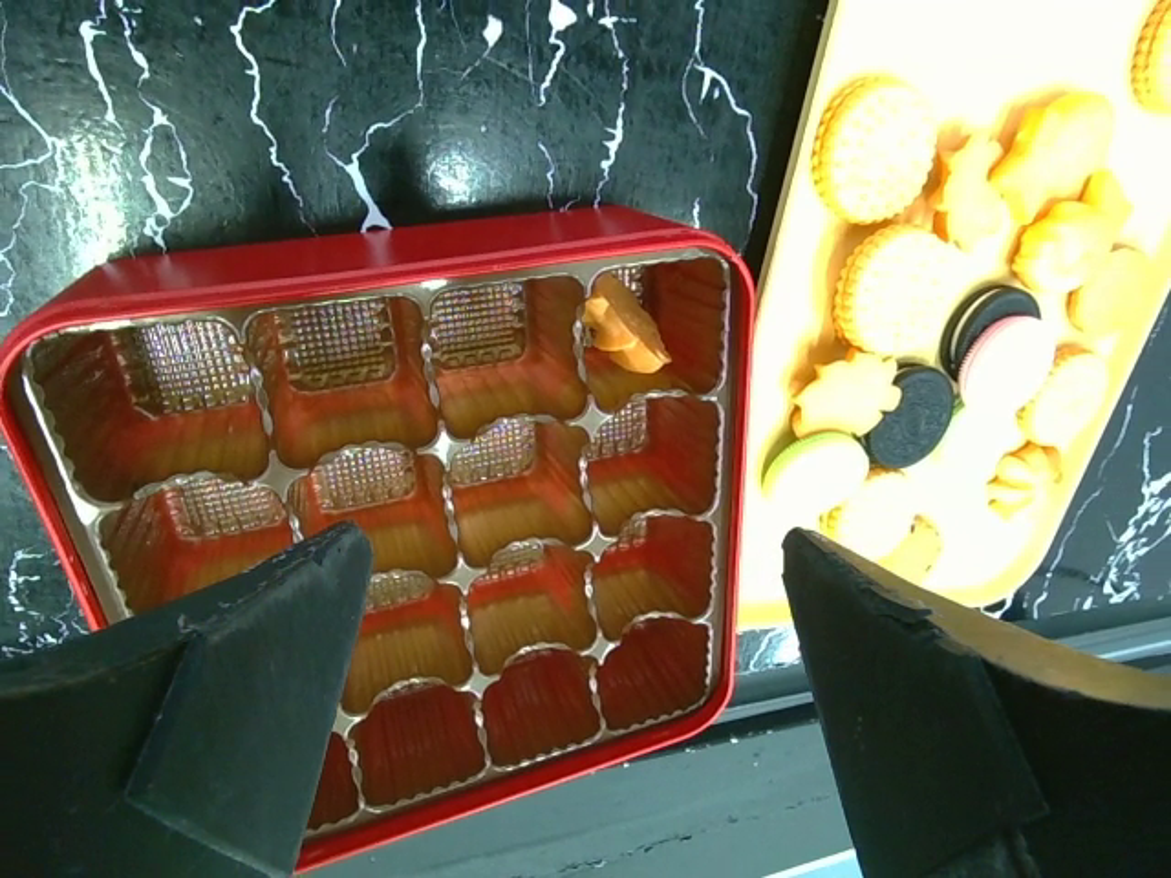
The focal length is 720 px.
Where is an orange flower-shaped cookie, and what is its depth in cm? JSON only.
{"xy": [851, 392], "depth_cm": 27.4}
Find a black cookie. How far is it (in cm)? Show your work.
Position in the image: (908, 430)
Endpoints: (887, 467), (938, 370)
Size in the image = √((938 − 887)² + (467 − 370)²) = 110 px
Physical size ≈ 4.6 cm
Depth = focal length × physical size / size in the image = 720 × 4.6 / 110 = 30.1 cm
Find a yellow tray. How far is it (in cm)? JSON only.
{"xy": [981, 59], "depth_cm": 25.7}
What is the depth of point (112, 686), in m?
0.067
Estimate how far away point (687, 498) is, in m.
0.240
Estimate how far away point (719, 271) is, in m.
0.201
